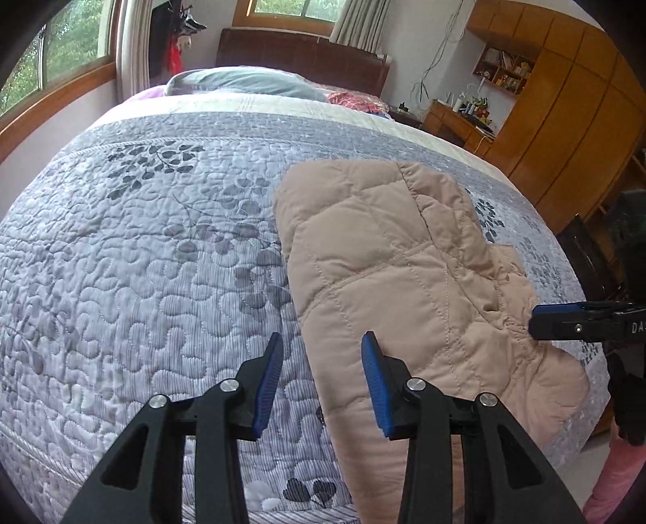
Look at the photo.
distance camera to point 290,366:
17.5 cm
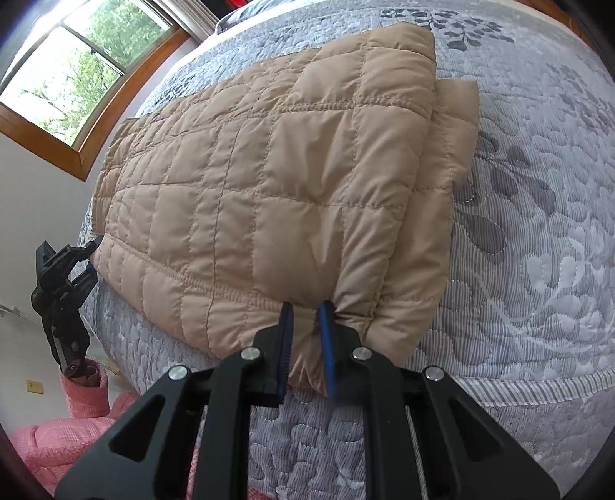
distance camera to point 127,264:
19.5 cm
